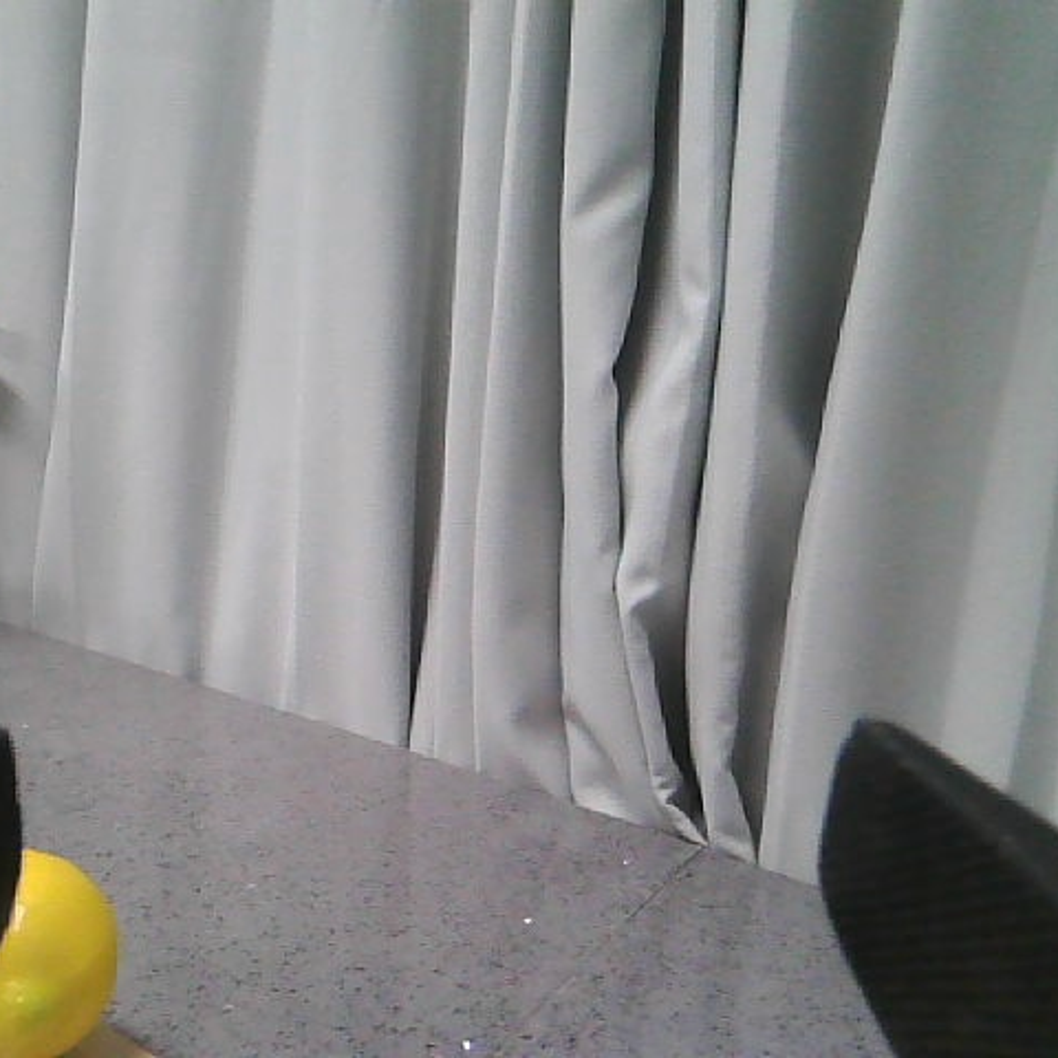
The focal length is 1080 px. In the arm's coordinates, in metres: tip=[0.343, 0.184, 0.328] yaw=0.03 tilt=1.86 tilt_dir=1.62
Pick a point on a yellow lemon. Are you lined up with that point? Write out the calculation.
Yellow lemon: pixel (49, 981)
Spot straight below the gripper: below the image
Offset right in the image ≈ -0.107 m
Offset up in the image ≈ 0.189 m
Image right, in the arm's axes = (cos(yaw), sin(yaw)) = (cos(0.03), sin(0.03)) = (1.000, 0.030)
Image up, in the arm's axes = (-sin(yaw), cos(yaw)) = (-0.030, 1.000)
Move = offset right · image right + offset up · image up = -0.107 · (1.000, 0.030) + 0.189 · (-0.030, 1.000) = (-0.113, 0.186) m
Target = tip + move = (0.343, 0.184) + (-0.113, 0.186) = (0.230, 0.370) m
Distance to move = √((-0.113)² + 0.186²) = 0.218 m
Lined up (within 0.02 m)? 0.218 ≥ 0.02, so no
